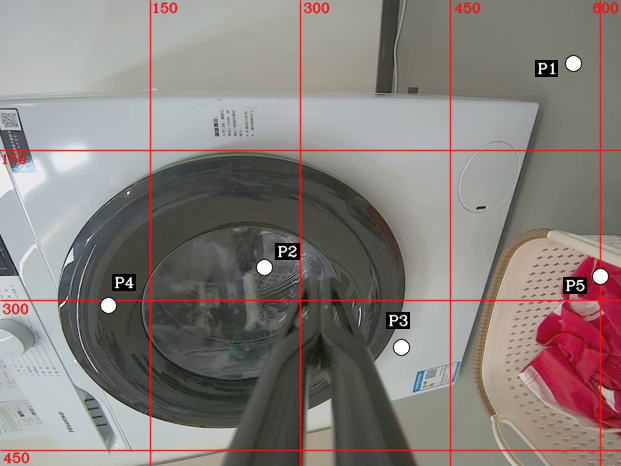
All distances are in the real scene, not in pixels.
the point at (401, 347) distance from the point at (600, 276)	13.6 inches.
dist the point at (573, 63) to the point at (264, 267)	20.5 inches.
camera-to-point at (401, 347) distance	23.9 inches.
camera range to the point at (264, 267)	20.1 inches.
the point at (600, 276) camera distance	14.4 inches.
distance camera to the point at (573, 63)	16.6 inches.
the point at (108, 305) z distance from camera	16.9 inches.
